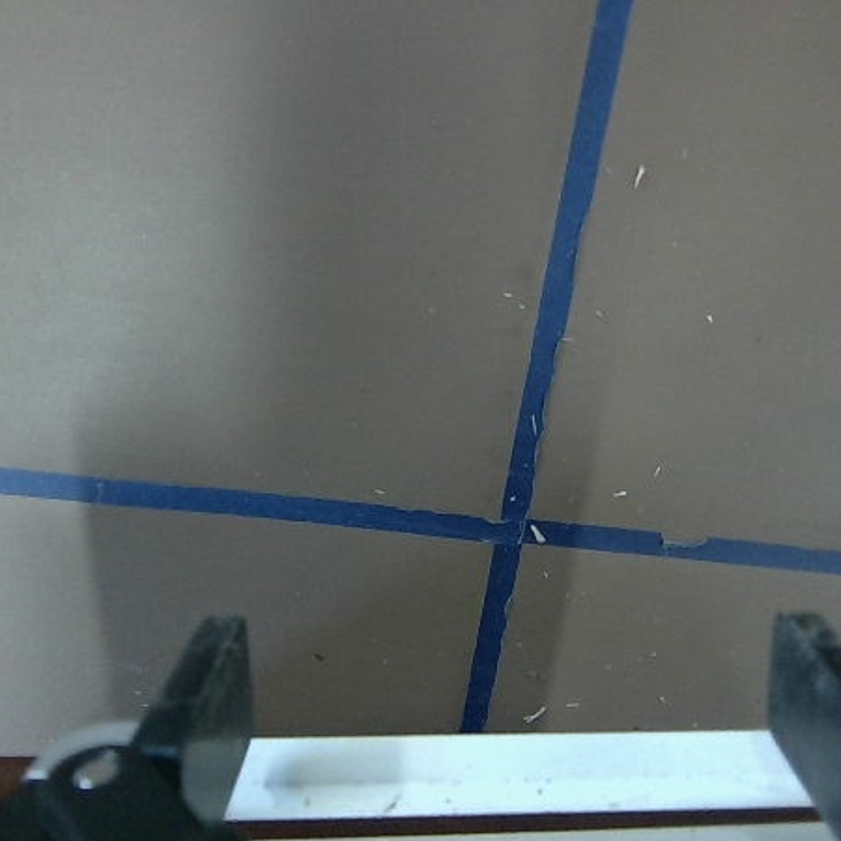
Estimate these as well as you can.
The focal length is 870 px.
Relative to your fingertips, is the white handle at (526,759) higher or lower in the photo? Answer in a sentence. The white handle at (526,759) is lower in the photo.
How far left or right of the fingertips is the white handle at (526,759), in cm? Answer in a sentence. Lining my fingers up with the white handle at (526,759) takes a sideways move of 0.5 cm to the right.
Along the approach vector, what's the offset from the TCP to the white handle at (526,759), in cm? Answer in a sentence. The remaining forward travel before the fingers are even with the white handle at (526,759) is 1.9 cm.
